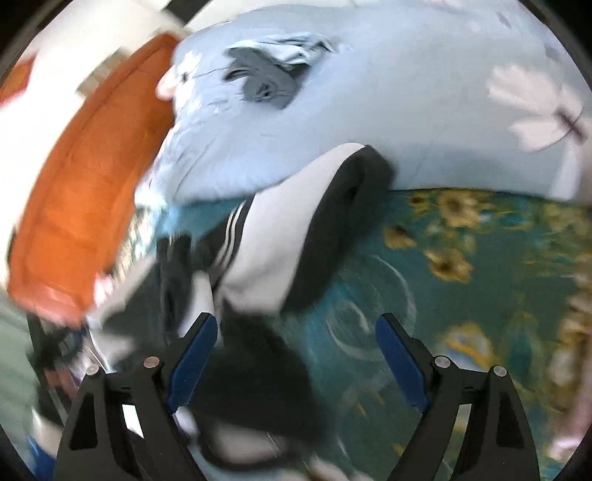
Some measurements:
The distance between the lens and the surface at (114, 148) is 697 mm.
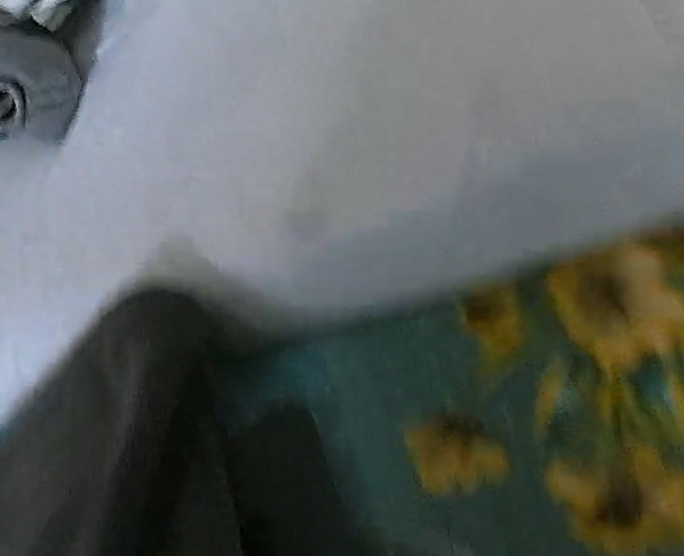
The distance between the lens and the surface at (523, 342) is 168 mm.
